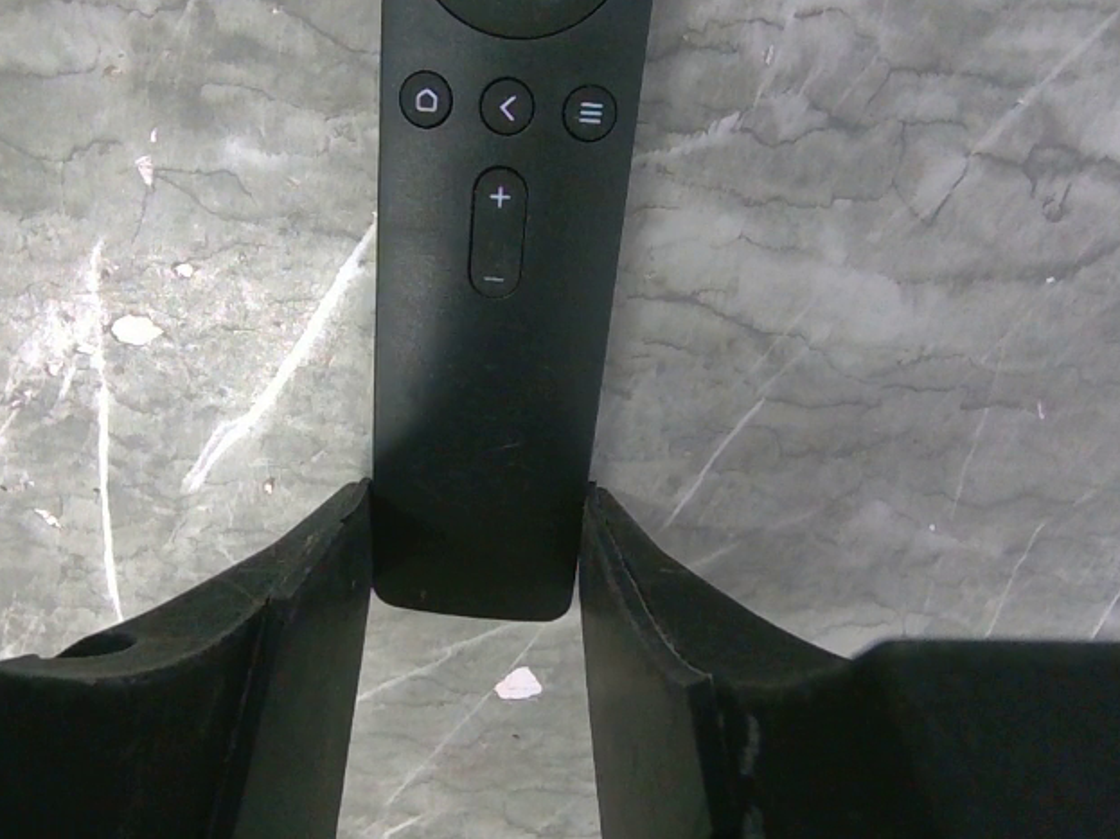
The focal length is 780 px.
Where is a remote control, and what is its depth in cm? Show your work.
Position in the image: (482, 300)
Edges: (377, 294), (612, 299)
Size in the image = √((612 - 377)² + (299 - 294)²) = 235 px
True size ≈ 3.8 cm
Distance from the camera = focal length · true size / size in the image = 780 · 3.8 / 235 = 12.6 cm
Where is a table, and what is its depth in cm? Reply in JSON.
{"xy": [901, 335], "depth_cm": 13.9}
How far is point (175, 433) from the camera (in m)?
0.148
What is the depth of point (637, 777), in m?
0.084
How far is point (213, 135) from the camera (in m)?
0.127
